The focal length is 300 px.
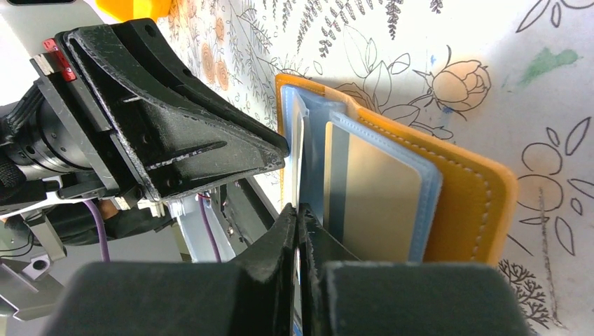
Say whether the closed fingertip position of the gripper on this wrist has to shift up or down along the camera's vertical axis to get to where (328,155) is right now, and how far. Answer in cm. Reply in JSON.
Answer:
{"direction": "up", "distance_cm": 2.5}

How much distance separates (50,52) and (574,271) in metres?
0.22

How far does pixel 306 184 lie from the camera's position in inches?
5.69

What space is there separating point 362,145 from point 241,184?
0.736 ft

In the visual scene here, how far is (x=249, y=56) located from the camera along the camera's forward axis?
0.22 meters

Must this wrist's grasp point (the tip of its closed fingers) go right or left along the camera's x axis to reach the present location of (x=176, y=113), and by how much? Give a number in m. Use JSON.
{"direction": "left", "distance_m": 0.066}

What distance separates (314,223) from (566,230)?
0.07 m

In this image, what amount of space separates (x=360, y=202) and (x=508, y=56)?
6.1cm

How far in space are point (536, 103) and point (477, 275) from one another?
0.07m

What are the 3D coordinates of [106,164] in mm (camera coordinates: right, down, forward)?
(-109, -4, 170)

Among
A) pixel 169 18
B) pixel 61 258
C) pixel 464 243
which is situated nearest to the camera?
pixel 464 243

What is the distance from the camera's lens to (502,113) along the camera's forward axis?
8.8cm

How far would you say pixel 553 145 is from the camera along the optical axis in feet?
0.26

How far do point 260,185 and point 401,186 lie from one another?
186 millimetres

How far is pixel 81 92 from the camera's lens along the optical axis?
157mm

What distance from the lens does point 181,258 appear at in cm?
235.0

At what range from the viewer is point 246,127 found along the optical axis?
0.588ft

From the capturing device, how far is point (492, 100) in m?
0.09

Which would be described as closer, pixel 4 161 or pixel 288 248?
pixel 288 248

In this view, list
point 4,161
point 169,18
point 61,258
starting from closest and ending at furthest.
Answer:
point 4,161 < point 169,18 < point 61,258

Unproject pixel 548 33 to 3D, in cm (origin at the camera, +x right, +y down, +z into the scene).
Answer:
(6.2, -3.4, 7.5)

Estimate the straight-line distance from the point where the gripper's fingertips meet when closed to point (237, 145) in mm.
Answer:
54

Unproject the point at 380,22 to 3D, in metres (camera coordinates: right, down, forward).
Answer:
(0.031, -0.057, 0.116)

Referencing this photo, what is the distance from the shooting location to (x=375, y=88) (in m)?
0.13

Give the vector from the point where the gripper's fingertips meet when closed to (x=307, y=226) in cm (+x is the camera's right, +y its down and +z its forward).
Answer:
(0.3, 0.1, -4.0)

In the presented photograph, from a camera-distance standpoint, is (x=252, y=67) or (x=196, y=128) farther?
(x=252, y=67)

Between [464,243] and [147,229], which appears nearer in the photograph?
[464,243]
